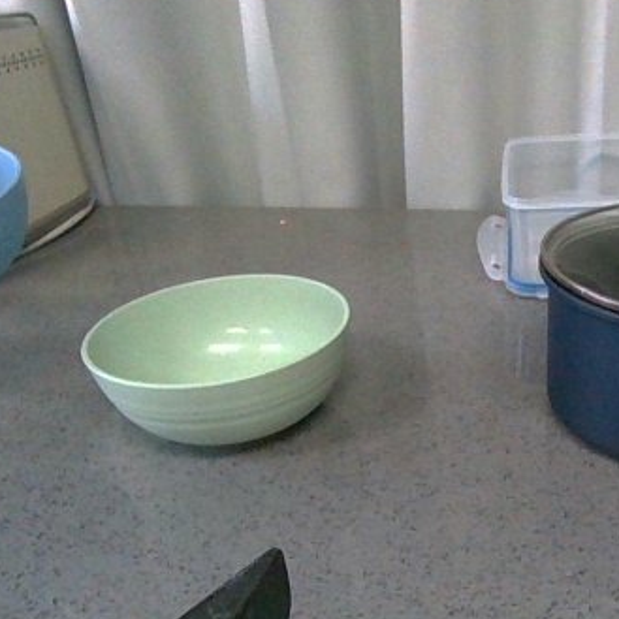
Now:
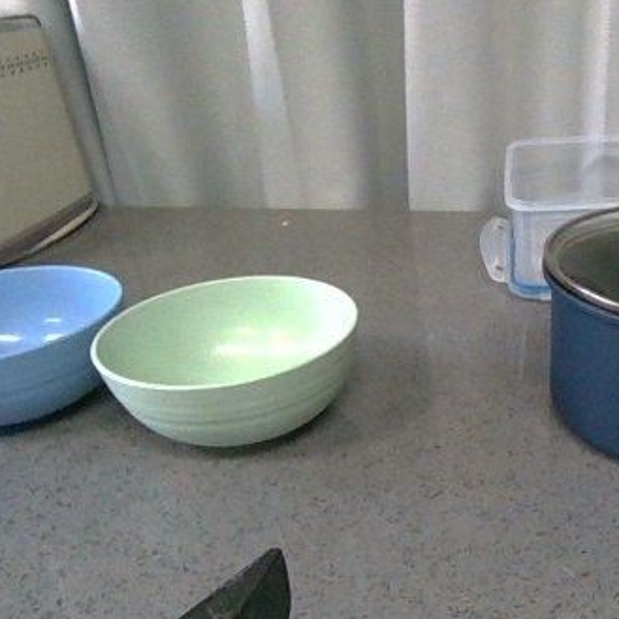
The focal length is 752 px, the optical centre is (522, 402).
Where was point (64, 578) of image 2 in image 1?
[60, 577]
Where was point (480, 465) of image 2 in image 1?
[477, 463]
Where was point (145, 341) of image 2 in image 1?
[137, 340]
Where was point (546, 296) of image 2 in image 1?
[543, 294]
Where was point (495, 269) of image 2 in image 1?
[492, 268]
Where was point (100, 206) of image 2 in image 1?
[97, 204]
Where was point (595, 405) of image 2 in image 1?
[592, 403]
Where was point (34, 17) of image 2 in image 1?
[30, 16]
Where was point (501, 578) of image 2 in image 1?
[497, 576]
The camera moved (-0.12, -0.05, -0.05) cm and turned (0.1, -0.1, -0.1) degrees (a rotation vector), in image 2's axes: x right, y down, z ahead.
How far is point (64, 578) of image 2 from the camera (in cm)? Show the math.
Same point in image 1: (60, 577)
Lens distortion: small
With the camera's turn undone = (60, 577) rotated by (-0.1, 0.1, 0.1) degrees = (61, 577)
Shift in x = 61 - 64 = -3 px, too small to triangulate
Depth ~ 31.7 cm
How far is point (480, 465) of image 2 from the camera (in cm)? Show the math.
Same point in image 1: (477, 463)
Lens distortion: small
With the camera's turn undone = (477, 463) rotated by (-0.1, 0.1, 0.1) degrees = (478, 464)
Shift in x = 478 - 480 = -2 px, too small to triangulate
Depth ~ 38.5 cm
